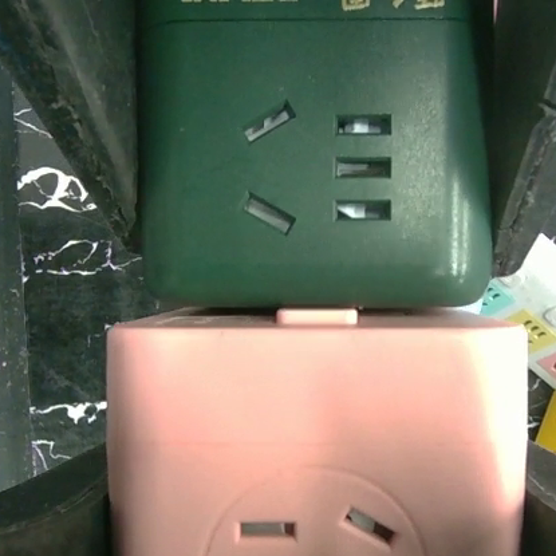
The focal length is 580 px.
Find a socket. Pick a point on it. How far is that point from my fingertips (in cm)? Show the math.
Where the fingertips would meet: at (321, 402), depth: about 14.9 cm
Socket: at (298, 536), depth: about 7.9 cm
Forward = object depth - fingertip depth = 7.9 - 14.9 = -7.0 cm
Right of the fingertips: about -0.2 cm
Down from the fingertips: about 0.9 cm
Straight-line distance = sqrt(forward^2 + right^2 + down^2) = sqrt((-7.0)^2 + (-0.2)^2 + 0.9^2) = 7.1 cm
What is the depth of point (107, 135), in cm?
8.2
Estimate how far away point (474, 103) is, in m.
0.09
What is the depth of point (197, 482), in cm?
7.9
